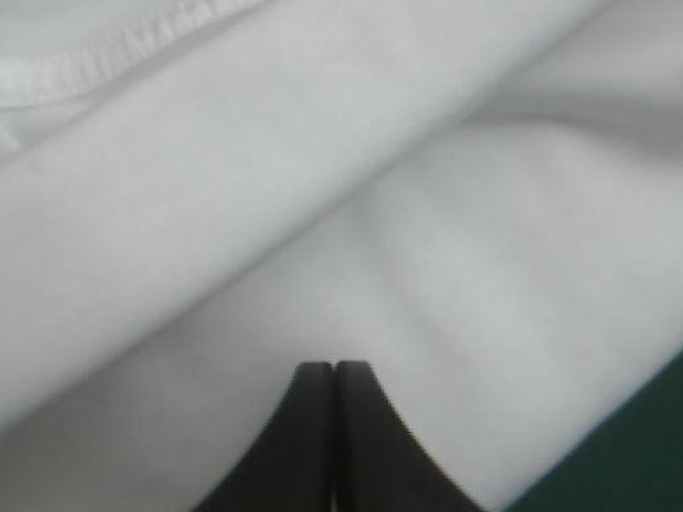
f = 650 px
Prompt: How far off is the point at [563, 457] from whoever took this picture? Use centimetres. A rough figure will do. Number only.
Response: 15

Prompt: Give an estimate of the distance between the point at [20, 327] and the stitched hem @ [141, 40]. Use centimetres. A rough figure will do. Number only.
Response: 6

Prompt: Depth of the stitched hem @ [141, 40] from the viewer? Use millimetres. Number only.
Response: 136

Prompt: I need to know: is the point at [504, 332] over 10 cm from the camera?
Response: yes

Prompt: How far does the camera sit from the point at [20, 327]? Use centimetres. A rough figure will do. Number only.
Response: 11

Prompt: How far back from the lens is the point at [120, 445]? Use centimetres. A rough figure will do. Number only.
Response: 13

